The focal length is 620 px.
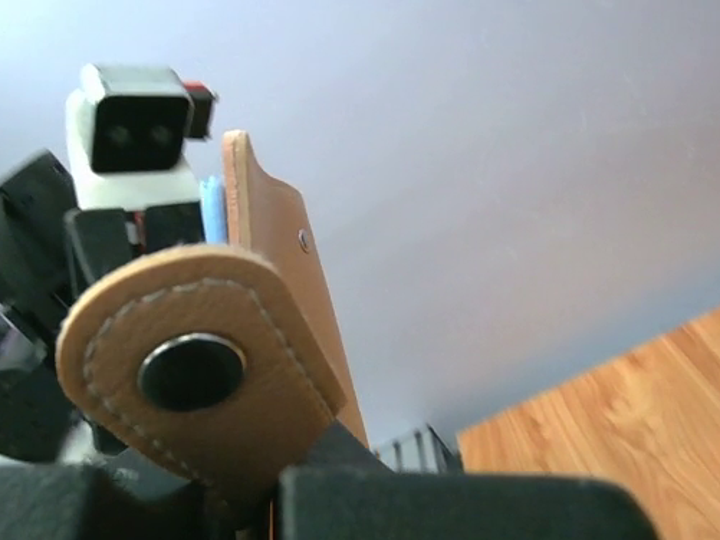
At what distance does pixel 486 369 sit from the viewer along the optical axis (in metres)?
0.727

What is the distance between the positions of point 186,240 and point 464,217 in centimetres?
43.7

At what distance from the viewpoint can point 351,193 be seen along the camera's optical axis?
642 mm

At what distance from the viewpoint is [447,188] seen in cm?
64.3

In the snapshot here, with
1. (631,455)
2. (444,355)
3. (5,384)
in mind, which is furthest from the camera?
(444,355)

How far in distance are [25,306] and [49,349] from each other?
2.7 centimetres

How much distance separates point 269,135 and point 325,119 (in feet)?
0.190

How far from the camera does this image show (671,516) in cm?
50.6

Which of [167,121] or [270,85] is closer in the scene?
[167,121]

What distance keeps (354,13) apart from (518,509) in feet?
1.953

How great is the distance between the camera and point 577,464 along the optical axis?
0.595 m

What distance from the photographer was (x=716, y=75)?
608mm

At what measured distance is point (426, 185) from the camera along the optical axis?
0.641 meters

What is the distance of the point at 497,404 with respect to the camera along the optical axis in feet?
2.442

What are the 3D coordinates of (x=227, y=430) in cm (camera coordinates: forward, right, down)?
(7.4, -1.6, 2.0)

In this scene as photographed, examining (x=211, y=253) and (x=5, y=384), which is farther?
(x=5, y=384)

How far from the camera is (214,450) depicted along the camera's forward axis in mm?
75

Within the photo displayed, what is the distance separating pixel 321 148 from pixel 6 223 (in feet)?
1.231

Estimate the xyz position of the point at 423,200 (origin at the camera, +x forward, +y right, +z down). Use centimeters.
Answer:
(64.7, 6.2, -7.1)

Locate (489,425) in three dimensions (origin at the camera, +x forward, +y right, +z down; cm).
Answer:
(70.3, 14.1, 17.4)

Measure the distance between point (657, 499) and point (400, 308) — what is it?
0.977 feet

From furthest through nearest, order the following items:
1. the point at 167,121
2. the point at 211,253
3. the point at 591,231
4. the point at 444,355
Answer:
the point at 444,355 > the point at 591,231 > the point at 167,121 > the point at 211,253

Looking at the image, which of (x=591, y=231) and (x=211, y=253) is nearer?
(x=211, y=253)
